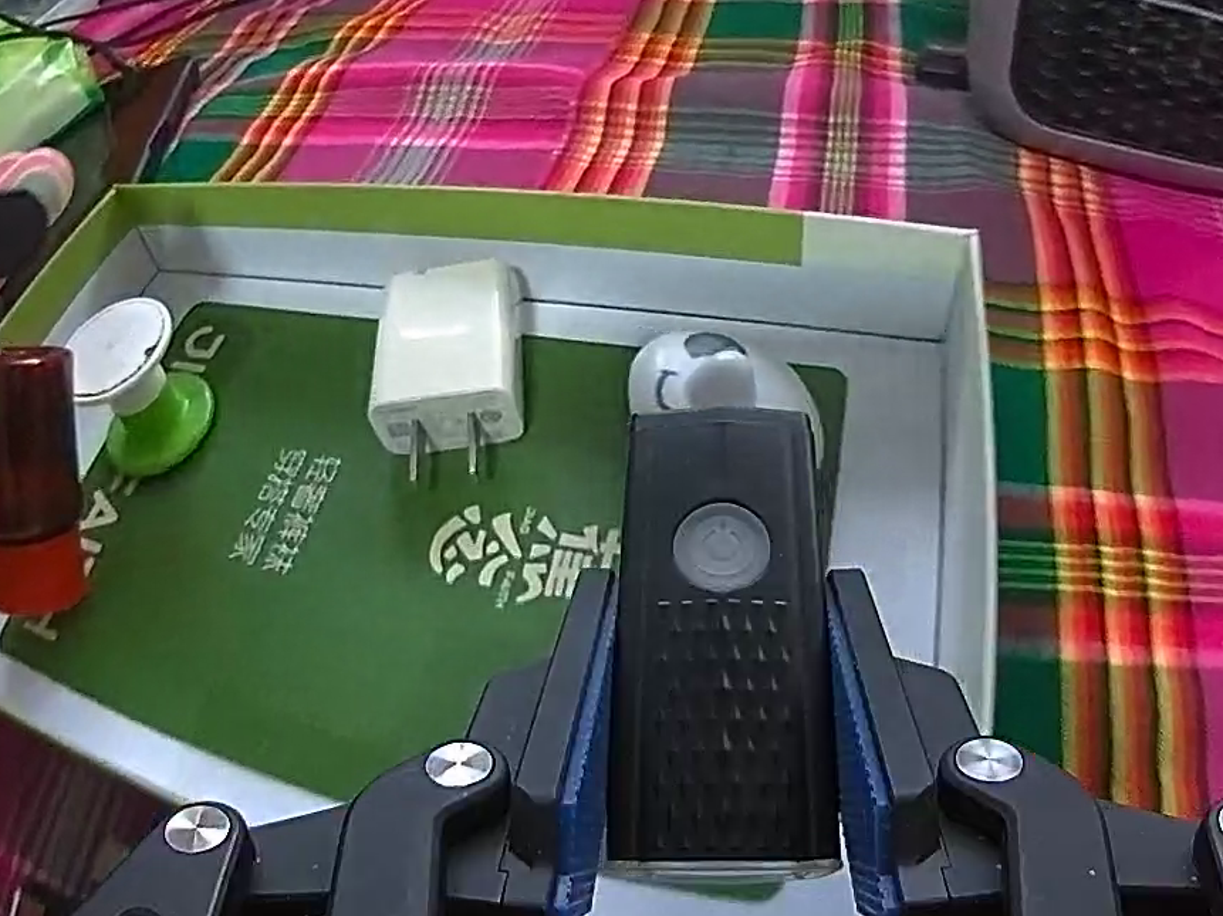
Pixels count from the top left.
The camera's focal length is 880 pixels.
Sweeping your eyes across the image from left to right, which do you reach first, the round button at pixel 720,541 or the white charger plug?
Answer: The white charger plug
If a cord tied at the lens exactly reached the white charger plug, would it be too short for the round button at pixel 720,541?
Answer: No
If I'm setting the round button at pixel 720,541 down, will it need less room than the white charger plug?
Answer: Yes
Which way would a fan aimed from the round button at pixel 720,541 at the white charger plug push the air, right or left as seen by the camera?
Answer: Left
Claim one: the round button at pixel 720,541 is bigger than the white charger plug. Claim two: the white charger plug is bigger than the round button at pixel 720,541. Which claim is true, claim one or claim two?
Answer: Claim two
